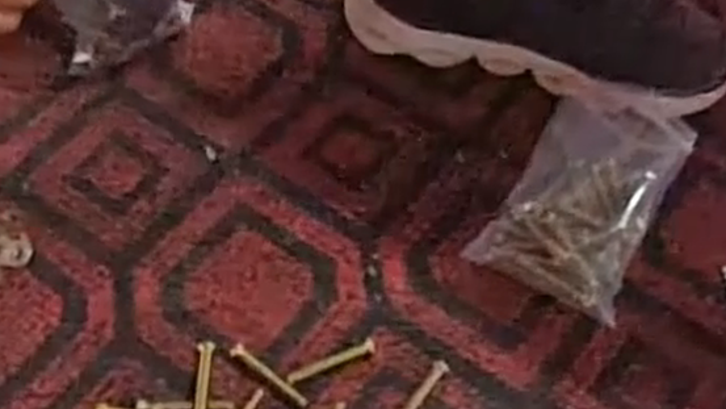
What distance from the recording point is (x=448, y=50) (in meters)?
0.699

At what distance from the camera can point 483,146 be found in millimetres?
675

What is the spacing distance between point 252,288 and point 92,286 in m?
0.095

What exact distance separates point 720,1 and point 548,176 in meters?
0.191

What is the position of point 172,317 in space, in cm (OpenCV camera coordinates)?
(-11.2, 6.7, 62.0)

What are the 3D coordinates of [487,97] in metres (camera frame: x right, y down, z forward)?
(0.082, -0.070, 0.693)

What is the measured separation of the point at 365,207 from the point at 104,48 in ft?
0.655

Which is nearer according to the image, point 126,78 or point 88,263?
point 88,263

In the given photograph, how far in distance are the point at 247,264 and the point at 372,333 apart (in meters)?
0.088

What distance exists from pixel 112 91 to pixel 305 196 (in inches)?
5.88

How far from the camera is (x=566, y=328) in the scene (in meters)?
0.615

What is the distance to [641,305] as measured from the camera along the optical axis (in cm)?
62.6

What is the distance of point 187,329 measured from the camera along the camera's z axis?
615 mm

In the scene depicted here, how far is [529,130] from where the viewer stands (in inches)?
26.55

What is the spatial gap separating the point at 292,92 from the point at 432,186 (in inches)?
4.55

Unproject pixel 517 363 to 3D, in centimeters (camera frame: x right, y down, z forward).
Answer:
(9.0, 9.2, 60.3)

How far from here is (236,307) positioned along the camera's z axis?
62.4 cm

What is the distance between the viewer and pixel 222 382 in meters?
0.598

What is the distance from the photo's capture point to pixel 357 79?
0.703 metres

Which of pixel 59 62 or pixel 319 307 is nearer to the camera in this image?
pixel 319 307
